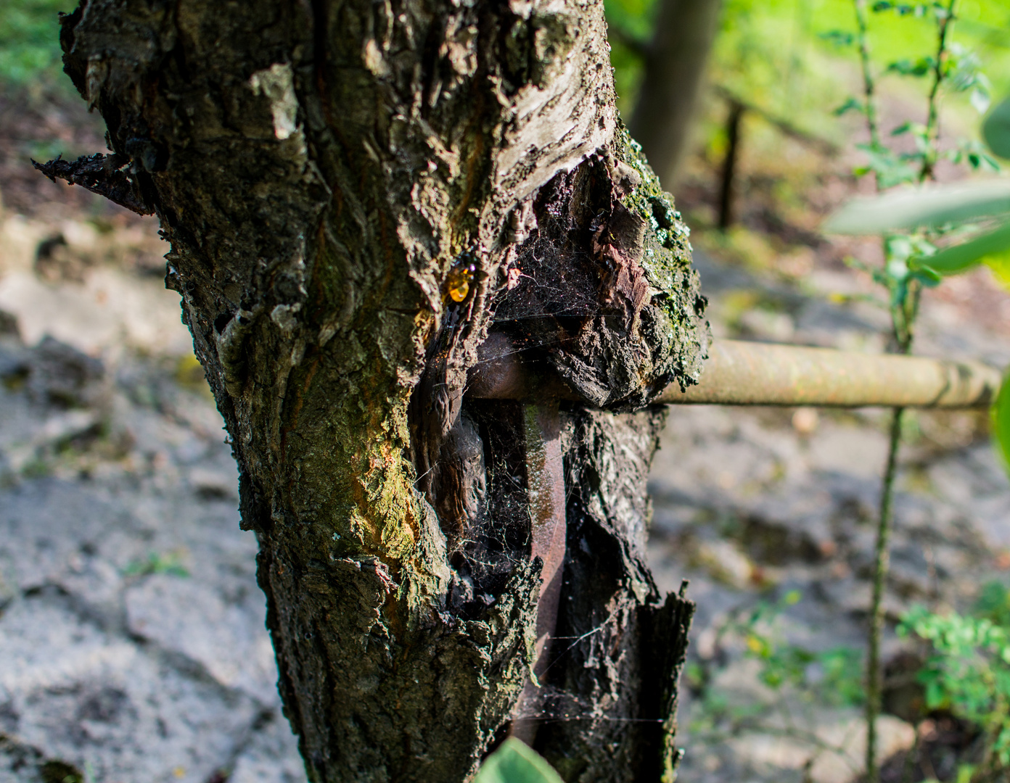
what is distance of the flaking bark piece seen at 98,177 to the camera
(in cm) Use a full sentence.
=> Seen from the camera, the flaking bark piece seen at 98,177 lies at a depth of 37.9 cm.
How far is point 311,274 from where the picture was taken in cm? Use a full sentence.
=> Relative to the camera, point 311,274 sits at a depth of 38.0 cm.
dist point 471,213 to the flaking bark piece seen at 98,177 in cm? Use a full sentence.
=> Going straight from point 471,213 to the flaking bark piece seen at 98,177 covers 17.0 cm.
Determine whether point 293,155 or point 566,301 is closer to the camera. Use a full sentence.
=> Point 293,155 and point 566,301 differ in depth, and the closer of them is point 293,155.
